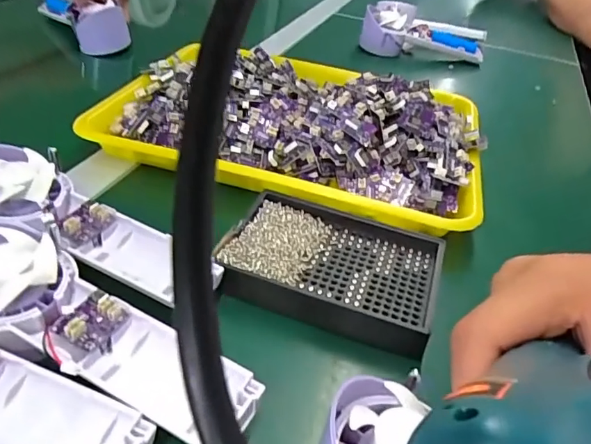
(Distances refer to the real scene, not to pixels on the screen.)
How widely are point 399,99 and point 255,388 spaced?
31.5cm

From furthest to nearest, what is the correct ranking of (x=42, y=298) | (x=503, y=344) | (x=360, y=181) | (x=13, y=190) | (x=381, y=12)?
(x=381, y=12), (x=360, y=181), (x=13, y=190), (x=42, y=298), (x=503, y=344)

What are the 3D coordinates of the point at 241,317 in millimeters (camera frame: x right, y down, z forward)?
(-35, 61, 311)

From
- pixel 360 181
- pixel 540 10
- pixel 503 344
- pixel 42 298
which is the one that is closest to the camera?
pixel 503 344

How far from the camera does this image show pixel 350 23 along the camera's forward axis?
2.686ft

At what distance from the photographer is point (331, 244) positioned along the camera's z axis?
33.6 cm

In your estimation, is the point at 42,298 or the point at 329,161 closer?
the point at 42,298

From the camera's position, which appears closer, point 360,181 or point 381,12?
point 360,181

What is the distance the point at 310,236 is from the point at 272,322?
67 millimetres

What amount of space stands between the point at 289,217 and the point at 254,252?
47 mm

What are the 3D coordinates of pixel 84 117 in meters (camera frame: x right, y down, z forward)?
(-0.173, -0.086, 0.397)

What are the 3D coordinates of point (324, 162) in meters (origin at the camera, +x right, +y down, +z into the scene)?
(0.024, -0.050, 0.405)

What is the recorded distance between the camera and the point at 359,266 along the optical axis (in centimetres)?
32.4

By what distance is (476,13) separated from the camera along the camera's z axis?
1010 millimetres

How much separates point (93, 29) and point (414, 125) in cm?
40.5

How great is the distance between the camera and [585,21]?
2.709 ft

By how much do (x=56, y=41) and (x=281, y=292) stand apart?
1.854 feet

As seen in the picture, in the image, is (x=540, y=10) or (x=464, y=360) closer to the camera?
(x=464, y=360)

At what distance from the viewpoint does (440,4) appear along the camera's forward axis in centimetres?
120.4

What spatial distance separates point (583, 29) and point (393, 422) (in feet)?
2.900

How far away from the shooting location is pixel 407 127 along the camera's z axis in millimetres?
437

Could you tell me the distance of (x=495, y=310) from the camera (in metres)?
0.192

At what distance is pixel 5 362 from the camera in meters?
0.226
